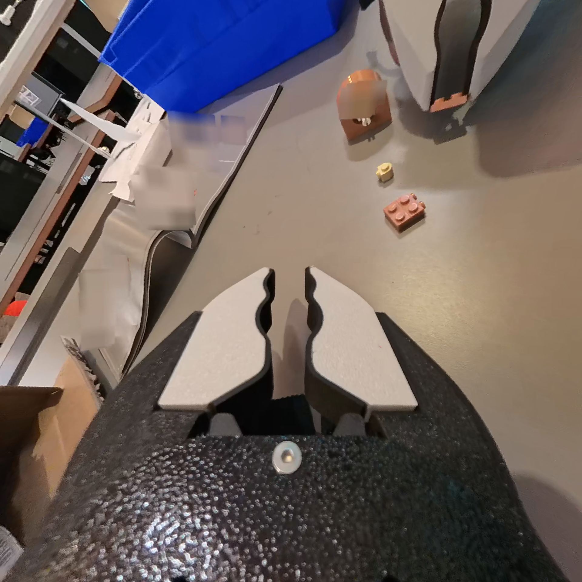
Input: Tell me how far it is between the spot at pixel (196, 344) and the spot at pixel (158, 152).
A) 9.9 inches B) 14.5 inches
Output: B
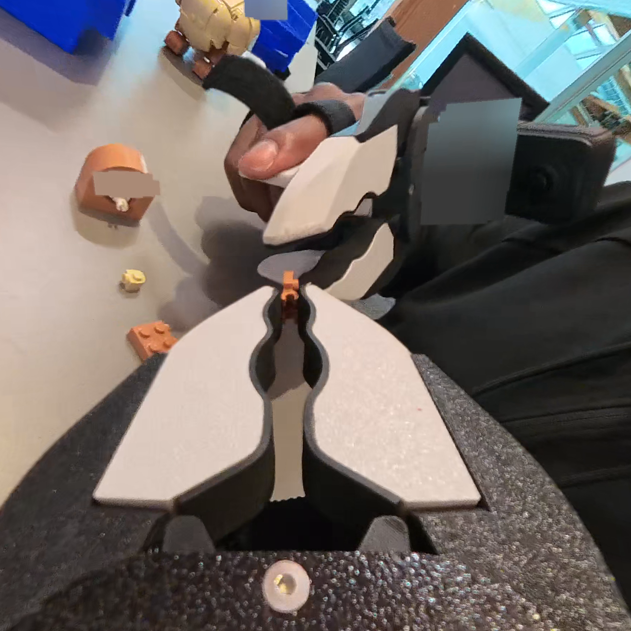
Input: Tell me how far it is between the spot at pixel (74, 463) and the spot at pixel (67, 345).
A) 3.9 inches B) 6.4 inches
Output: A
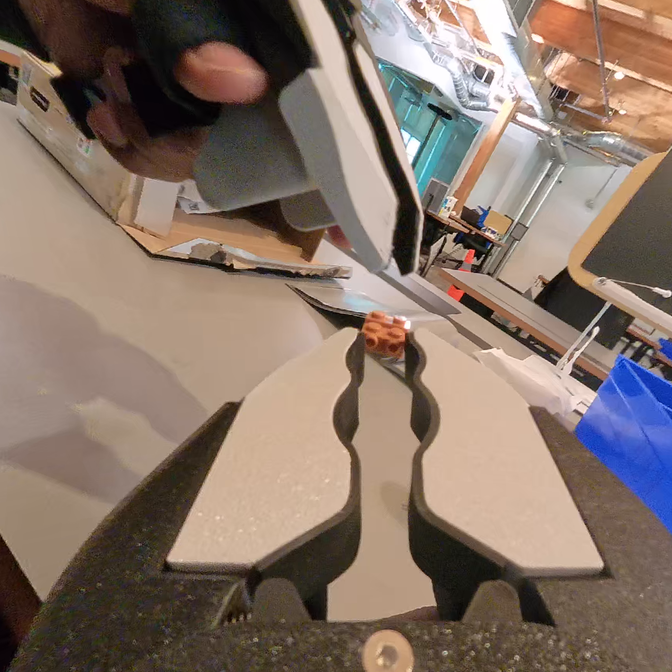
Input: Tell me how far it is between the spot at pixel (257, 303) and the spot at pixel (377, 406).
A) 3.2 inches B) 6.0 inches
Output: B
